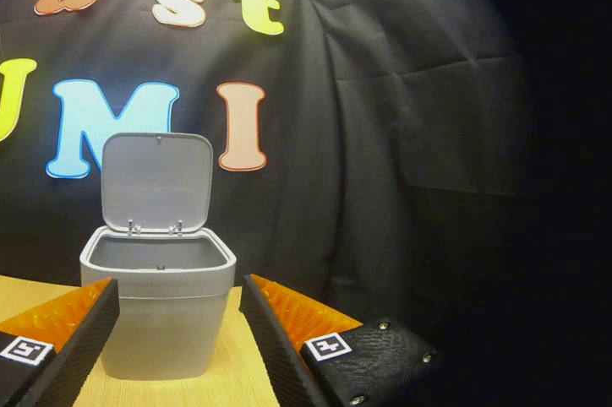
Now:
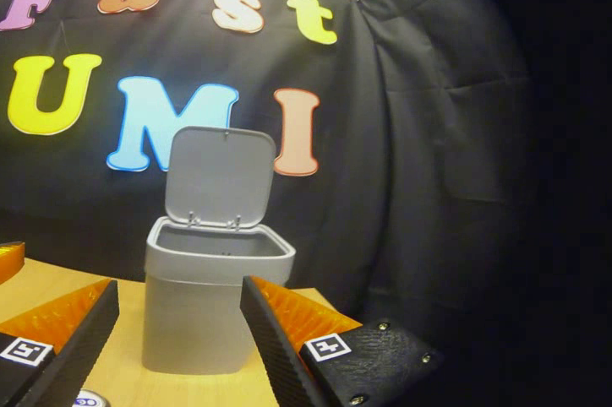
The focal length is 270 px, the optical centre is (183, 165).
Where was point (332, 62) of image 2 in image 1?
[279, 54]
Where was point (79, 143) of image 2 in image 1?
[18, 152]
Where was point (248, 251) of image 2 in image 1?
[193, 256]
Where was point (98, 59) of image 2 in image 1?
[33, 63]
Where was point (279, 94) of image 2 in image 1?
[222, 89]
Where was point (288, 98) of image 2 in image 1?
[232, 92]
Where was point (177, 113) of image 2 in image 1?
[116, 115]
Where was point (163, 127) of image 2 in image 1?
[101, 131]
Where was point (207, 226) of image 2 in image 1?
[148, 233]
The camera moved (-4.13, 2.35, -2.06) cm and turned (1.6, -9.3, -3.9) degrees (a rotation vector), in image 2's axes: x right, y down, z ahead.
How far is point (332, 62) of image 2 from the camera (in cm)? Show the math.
In image 1: (279, 54)
Lens distortion: too large to triangulate
Depth by eye: about 80.3 cm
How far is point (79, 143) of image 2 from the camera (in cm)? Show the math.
In image 1: (18, 152)
Lens distortion: too large to triangulate
Depth by eye: about 72.6 cm
